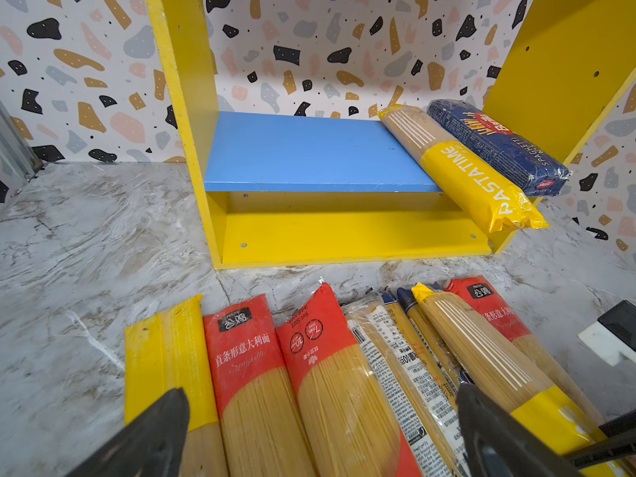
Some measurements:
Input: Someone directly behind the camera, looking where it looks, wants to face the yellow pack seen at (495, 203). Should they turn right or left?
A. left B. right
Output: B. right
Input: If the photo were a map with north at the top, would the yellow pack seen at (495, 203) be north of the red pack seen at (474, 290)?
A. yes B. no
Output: A. yes
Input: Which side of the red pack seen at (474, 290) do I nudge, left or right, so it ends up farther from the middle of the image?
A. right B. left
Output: B. left
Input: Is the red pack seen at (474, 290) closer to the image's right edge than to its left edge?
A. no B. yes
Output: B. yes
